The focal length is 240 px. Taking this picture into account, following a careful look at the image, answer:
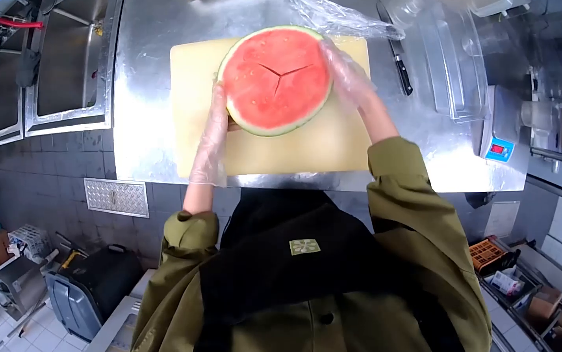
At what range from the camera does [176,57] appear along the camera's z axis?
466 mm

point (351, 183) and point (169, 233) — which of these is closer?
point (169, 233)

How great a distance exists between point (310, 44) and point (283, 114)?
13.8 centimetres

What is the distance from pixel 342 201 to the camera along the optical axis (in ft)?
4.805

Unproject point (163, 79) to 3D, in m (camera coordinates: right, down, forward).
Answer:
(-0.277, -0.232, 0.500)

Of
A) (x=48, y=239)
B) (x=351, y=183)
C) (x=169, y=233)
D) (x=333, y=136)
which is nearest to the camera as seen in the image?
(x=169, y=233)

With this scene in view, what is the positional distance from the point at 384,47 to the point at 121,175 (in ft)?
2.535

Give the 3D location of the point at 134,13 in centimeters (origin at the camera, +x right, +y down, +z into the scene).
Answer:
(-37.4, -42.4, 44.2)

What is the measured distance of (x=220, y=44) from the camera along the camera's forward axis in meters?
0.466

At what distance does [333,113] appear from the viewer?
0.478 metres

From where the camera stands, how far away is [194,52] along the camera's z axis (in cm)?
45.9

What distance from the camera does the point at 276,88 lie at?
392 millimetres

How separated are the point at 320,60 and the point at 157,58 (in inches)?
15.30

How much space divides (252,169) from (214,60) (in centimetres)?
25.9

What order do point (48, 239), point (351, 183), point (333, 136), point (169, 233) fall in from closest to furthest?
point (169, 233) → point (333, 136) → point (351, 183) → point (48, 239)

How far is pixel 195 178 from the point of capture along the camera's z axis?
377 millimetres

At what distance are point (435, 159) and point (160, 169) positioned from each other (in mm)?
744

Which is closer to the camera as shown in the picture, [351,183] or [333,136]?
[333,136]

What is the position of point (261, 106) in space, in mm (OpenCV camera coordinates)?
(-33, -119, 404)

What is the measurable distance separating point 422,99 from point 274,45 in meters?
0.420

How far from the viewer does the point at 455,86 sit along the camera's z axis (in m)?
0.532

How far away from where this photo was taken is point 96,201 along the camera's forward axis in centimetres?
137.9
